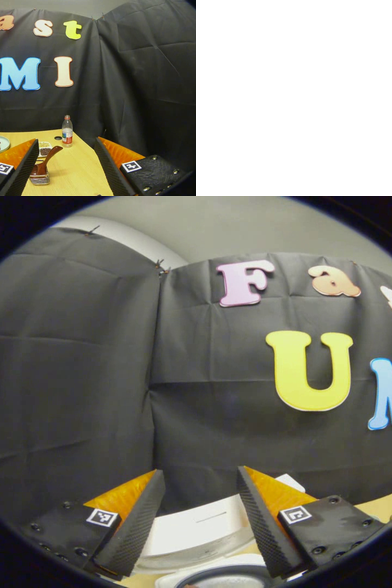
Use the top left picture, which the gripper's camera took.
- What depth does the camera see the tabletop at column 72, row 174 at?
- 35.6 centimetres.
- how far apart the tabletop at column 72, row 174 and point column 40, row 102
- 67.6 centimetres.
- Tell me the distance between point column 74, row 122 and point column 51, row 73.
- 54.0 centimetres.
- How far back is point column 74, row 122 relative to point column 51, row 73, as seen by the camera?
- 15.9 centimetres.
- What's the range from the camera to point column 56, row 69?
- 87.3 centimetres.
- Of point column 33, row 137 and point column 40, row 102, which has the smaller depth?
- Point column 33, row 137.
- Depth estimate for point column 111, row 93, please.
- 89.0 centimetres.
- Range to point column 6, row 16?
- 50.0 centimetres.
